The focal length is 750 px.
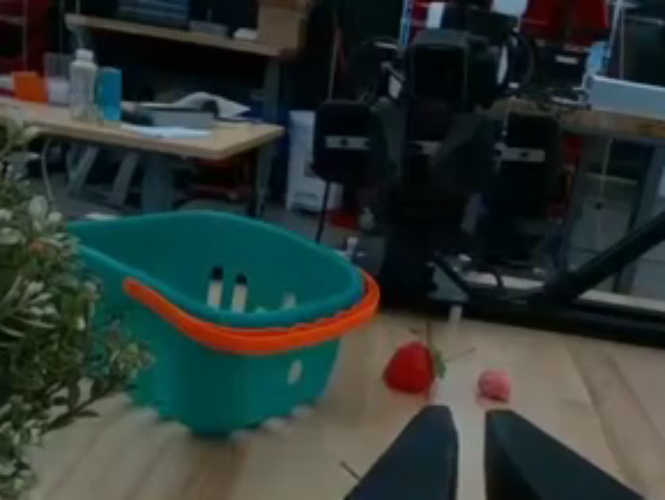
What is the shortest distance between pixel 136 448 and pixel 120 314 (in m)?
0.080

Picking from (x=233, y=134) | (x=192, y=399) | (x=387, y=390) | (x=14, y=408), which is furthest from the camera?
(x=233, y=134)

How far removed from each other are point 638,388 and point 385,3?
4.501 meters

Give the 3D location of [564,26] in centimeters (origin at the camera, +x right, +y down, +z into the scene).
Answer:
(137.2, -130.7, 439.7)

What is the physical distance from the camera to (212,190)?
12.743ft

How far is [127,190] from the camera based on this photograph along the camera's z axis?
3544 millimetres

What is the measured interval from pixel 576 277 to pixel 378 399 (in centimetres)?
32.1

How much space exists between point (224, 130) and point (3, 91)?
0.693 metres

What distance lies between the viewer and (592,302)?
78.7 cm

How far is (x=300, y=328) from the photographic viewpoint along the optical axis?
426mm

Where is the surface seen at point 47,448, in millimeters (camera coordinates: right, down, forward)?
(-164, 115, 437)

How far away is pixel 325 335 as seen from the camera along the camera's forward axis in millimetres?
425

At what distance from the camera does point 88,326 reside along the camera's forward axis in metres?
0.254

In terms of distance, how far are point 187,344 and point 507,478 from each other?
0.361 metres

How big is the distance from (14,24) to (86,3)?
1.501ft

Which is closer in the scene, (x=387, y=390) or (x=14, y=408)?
(x=14, y=408)

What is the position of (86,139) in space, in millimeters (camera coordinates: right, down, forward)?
(-672, -298, 2160)

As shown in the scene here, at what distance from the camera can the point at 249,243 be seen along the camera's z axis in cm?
59.6

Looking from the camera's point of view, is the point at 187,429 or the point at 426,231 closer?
the point at 187,429

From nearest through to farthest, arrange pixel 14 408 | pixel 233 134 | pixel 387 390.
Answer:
pixel 14 408 → pixel 387 390 → pixel 233 134

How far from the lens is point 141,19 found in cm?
490.9

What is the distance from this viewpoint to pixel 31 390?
0.755ft

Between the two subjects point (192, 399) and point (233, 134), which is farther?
point (233, 134)
